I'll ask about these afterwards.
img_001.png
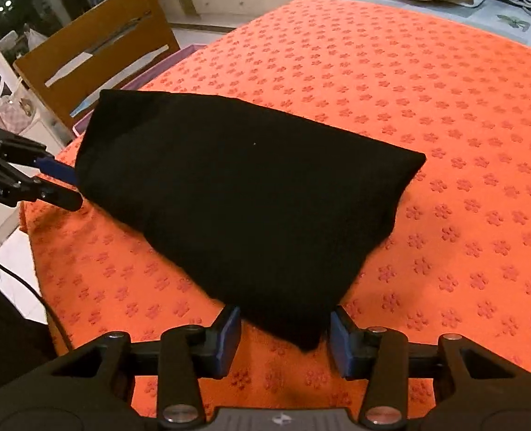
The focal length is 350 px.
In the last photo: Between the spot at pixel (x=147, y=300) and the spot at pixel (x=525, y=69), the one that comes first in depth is the spot at pixel (x=147, y=300).
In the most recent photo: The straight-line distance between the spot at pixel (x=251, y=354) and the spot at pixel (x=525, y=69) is 15 inches.
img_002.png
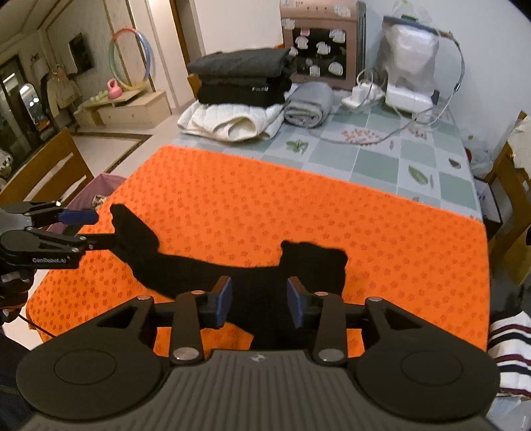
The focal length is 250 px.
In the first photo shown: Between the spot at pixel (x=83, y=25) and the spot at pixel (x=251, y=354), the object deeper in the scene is the spot at pixel (x=83, y=25).
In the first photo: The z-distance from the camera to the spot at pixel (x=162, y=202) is 9 inches.
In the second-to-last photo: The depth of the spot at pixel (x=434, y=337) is 6 inches.
